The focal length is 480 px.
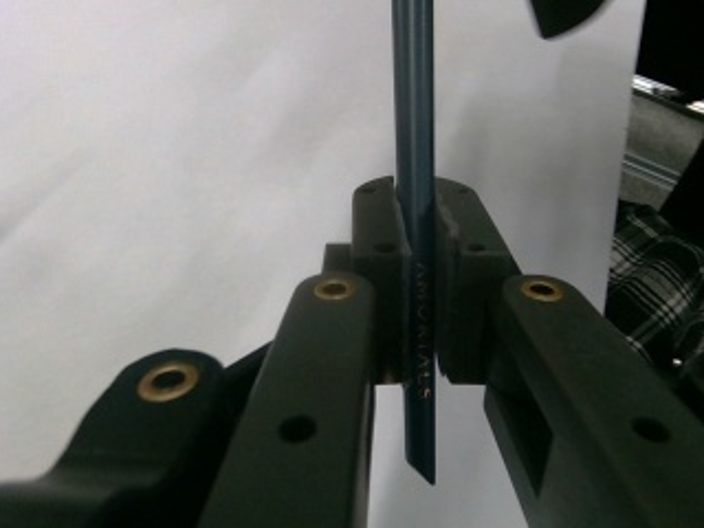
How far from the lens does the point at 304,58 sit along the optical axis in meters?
0.310

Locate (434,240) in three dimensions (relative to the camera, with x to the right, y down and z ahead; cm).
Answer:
(1.7, -0.5, 9.9)

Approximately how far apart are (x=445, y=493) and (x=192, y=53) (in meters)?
0.281

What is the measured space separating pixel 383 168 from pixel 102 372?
168 mm

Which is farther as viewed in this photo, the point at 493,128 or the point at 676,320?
the point at 493,128

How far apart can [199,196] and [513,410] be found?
0.201m

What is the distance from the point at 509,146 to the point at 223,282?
0.189 metres

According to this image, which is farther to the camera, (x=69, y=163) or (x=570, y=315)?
(x=69, y=163)

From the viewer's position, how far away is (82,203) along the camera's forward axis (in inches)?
9.15

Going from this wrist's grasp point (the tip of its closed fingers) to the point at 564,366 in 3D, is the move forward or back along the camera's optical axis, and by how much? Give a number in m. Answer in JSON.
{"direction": "back", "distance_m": 0.046}

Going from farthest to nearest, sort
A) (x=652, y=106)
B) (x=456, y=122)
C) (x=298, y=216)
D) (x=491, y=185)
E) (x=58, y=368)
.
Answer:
(x=652, y=106)
(x=456, y=122)
(x=491, y=185)
(x=298, y=216)
(x=58, y=368)

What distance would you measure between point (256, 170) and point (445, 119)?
0.403ft

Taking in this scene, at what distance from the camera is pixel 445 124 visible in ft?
0.962

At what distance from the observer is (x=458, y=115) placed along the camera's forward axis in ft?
0.984

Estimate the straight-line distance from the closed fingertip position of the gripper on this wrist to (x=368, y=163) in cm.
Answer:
16.8

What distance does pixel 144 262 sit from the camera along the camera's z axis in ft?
0.718

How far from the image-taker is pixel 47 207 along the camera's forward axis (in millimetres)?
229

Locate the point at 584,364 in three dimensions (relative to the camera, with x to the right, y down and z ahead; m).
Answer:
(0.031, 0.013, 0.061)

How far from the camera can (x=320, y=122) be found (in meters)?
0.281

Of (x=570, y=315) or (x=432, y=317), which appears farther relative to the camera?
(x=432, y=317)

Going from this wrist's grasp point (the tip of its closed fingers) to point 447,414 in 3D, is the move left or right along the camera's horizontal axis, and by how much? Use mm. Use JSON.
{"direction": "right", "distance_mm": 28}

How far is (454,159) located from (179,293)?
0.549 feet

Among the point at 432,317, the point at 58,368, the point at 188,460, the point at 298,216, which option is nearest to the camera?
the point at 188,460

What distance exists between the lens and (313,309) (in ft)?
0.253

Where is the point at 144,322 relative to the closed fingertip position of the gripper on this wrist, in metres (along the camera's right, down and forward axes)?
(-0.098, 0.029, 0.097)

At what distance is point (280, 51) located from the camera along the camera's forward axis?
1.019 ft

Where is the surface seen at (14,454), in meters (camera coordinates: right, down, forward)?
(-0.118, 0.067, 0.174)
